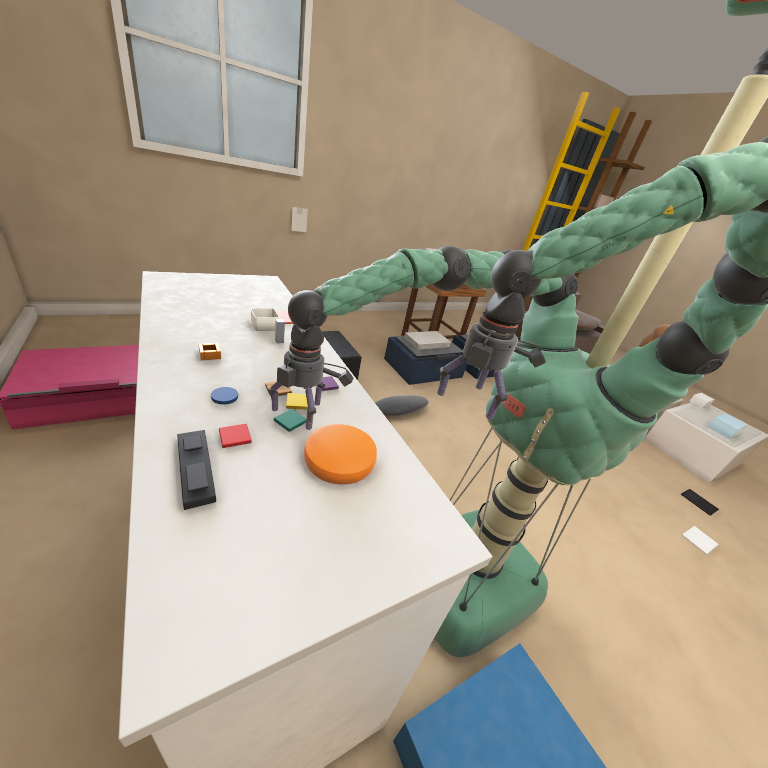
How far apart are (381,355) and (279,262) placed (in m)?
1.355

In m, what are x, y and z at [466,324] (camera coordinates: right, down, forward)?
(0.794, -0.573, 3.392)

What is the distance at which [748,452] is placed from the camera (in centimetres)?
260.8

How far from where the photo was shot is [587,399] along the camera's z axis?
0.841 m

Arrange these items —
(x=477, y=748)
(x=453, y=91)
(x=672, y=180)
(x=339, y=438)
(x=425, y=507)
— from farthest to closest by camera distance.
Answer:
(x=453, y=91), (x=477, y=748), (x=339, y=438), (x=425, y=507), (x=672, y=180)

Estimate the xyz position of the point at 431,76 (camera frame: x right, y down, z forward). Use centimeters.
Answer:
(42.4, -274.2, 314.2)

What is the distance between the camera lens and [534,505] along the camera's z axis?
1230 mm

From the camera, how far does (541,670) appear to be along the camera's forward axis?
1.322m

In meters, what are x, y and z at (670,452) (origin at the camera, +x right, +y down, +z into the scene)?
(2.196, 0.525, 2.701)

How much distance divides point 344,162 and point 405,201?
756 millimetres

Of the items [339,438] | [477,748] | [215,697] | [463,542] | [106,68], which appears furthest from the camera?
[106,68]

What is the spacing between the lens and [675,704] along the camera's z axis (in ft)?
4.297

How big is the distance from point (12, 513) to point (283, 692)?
1.641 meters

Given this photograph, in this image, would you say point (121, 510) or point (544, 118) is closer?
point (121, 510)

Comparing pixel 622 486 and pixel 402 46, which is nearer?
pixel 622 486

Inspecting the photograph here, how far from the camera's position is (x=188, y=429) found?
2.444ft

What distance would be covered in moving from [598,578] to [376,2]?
13.531 feet

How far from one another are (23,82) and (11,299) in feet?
4.385

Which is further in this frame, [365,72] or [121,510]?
[365,72]

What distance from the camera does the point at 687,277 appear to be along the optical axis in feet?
12.997

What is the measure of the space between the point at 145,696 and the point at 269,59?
3484 millimetres

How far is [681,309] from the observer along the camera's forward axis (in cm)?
404.1

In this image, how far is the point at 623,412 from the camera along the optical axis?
81.1cm
